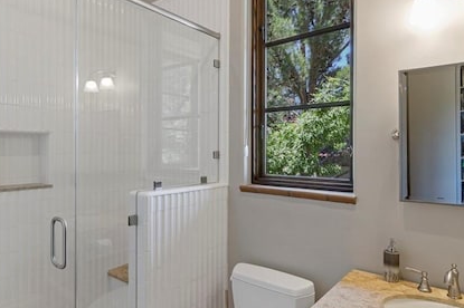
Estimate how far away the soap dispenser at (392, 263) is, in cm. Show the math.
Edge pixels: (390, 239), (392, 282)
Real size ≈ 18.9 cm
Size in the image = sqrt((392 - 390)^2 + (282 - 239)^2) = 43 px
Focal length ≈ 330 px
Distance from the camera = focal length * real size / size in the image = 330 * 18.9 / 43 = 145.0 cm
